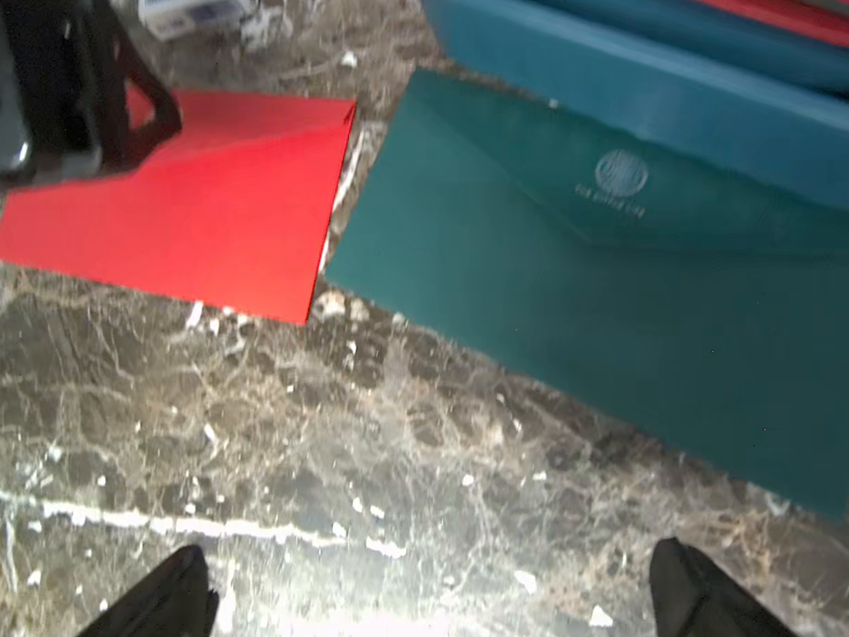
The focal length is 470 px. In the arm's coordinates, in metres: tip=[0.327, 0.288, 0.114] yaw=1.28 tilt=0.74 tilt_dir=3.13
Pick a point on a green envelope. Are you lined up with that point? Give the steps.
Green envelope: pixel (706, 302)
Going straight down, the gripper lands at: (492, 493)
Gap right in the picture ≈ 0.087 m
Gap up in the picture ≈ 0.070 m
Picture right, in the arm's axes = (cos(yaw), sin(yaw)) = (cos(1.28), sin(1.28)) = (0.287, 0.958)
Picture up, in the arm's axes = (-sin(yaw), cos(yaw)) = (-0.958, 0.287)
Move = gap right × picture right + gap up × picture up = 0.087 × (0.287, 0.958) + 0.070 × (-0.958, 0.287) = (-0.042, 0.103) m
New position = tip + move = (0.327, 0.288) + (-0.042, 0.103) = (0.285, 0.391) m
Distance to move = √((-0.042)² + 0.103²) = 0.111 m
Lined up (within 0.02 m)? 0.111 ≥ 0.02, so no
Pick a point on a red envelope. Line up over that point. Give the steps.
Red envelope: pixel (208, 227)
Going straight down, the gripper lands at: (492, 493)
Gap right in the picture ≈ -0.148 m
Gap up in the picture ≈ 0.118 m
Picture right, in the arm's axes = (cos(yaw), sin(yaw)) = (cos(1.28), sin(1.28)) = (0.287, 0.958)
Picture up, in the arm's axes = (-sin(yaw), cos(yaw)) = (-0.958, 0.287)
Move = gap right × picture right + gap up × picture up = -0.148 × (0.287, 0.958) + 0.118 × (-0.958, 0.287) = (-0.156, -0.108) m
New position = tip + move = (0.327, 0.288) + (-0.156, -0.108) = (0.171, 0.180) m
Distance to move = √((-0.156)² + (-0.108)²) = 0.190 m
Lined up before moving (within 0.02 m)? 0.190 ≥ 0.02, so no
